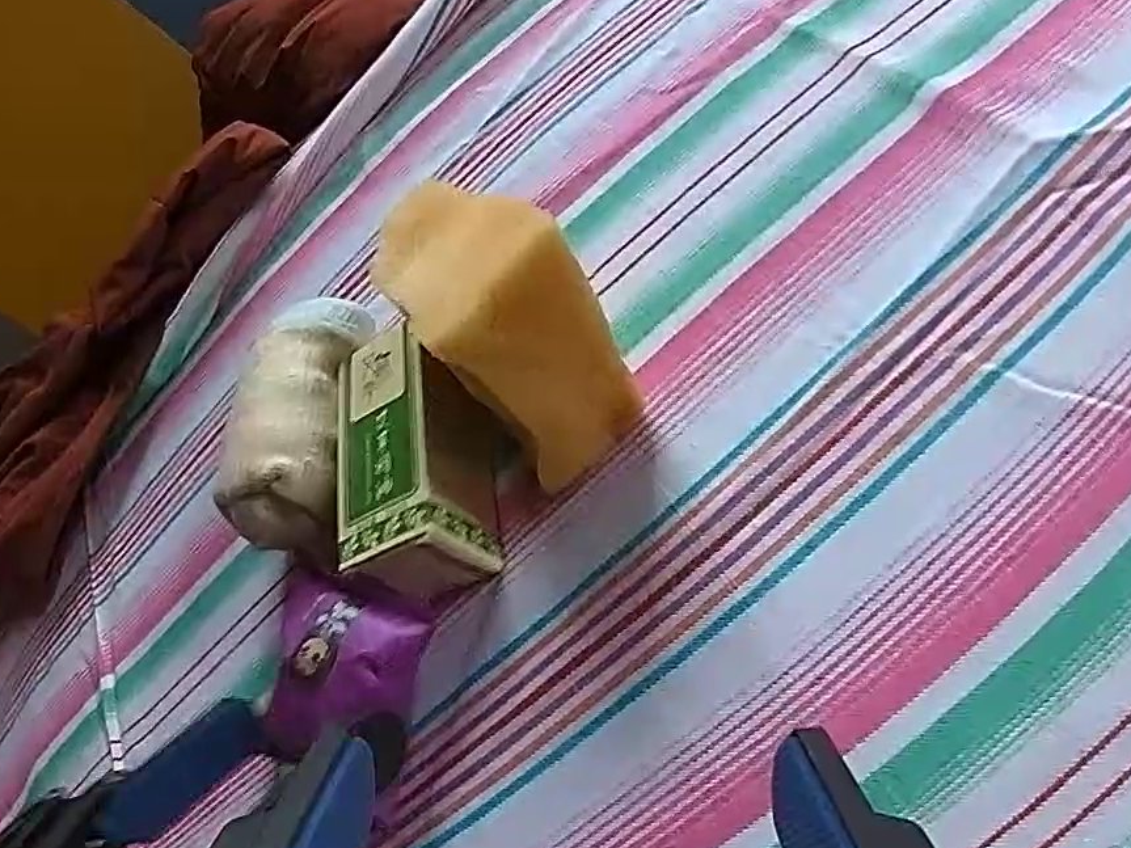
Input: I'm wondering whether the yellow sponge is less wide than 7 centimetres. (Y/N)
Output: Y
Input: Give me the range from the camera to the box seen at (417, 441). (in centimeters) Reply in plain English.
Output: It's roughly 20.0 centimetres from the lens.
